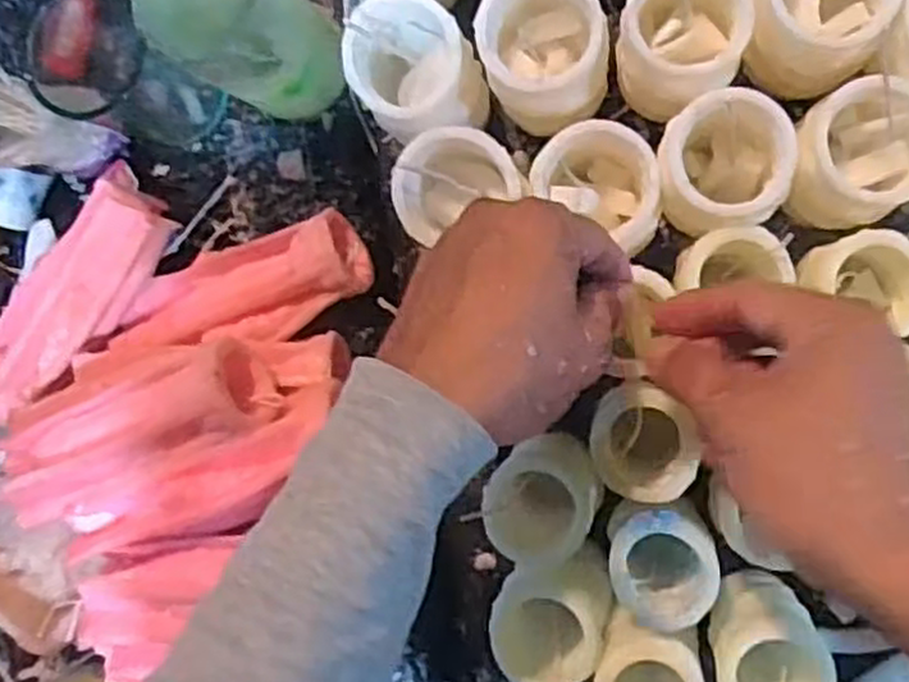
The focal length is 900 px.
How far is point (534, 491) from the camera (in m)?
0.417
